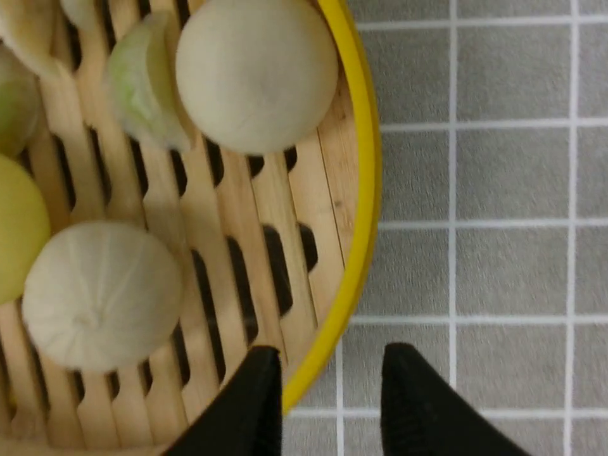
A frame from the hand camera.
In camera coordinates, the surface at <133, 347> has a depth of 19.8 centimeters.
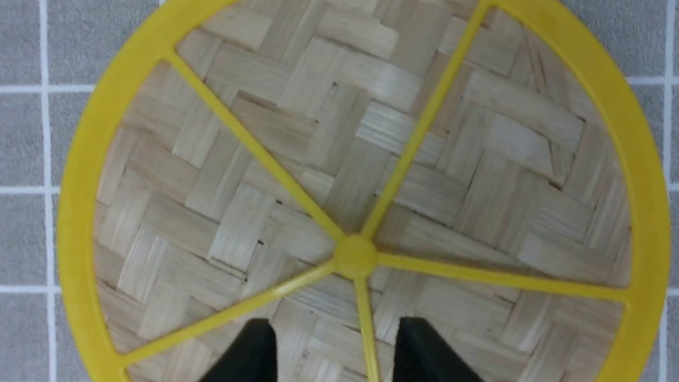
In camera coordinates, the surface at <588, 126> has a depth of 20.8 centimeters.
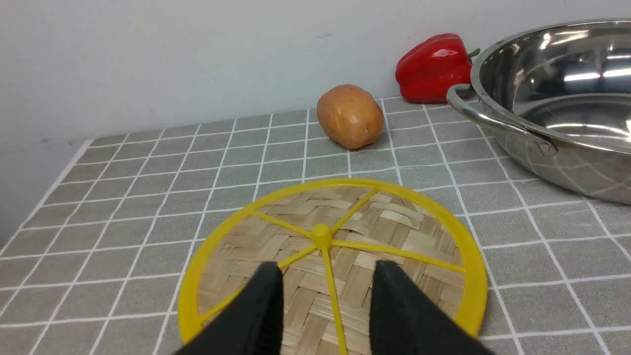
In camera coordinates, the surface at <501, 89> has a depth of 44.9 centimeters.
